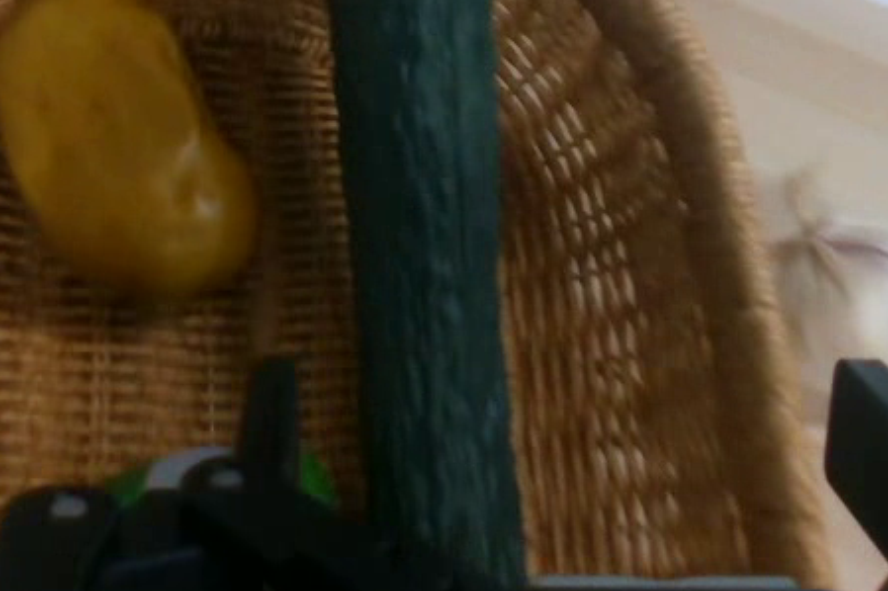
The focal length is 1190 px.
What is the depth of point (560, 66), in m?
0.315
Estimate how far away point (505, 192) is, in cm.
33.0
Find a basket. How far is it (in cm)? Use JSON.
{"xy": [657, 198], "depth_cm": 29.1}
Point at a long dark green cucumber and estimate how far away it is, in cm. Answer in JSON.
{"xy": [416, 99], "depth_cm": 25.7}
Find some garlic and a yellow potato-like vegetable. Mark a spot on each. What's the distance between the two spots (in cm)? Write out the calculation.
Garlic: at (863, 277), depth ≈ 30.4 cm
Yellow potato-like vegetable: at (121, 157), depth ≈ 28.2 cm
Gap in the image plane ≈ 18.5 cm
Depth gap = 30.4 - 28.2 = 2.2 cm
Distance = √(gap in the image plane² + depth gap²) = √(18.5² + 2.2²) = 18.6 cm
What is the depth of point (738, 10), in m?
0.371
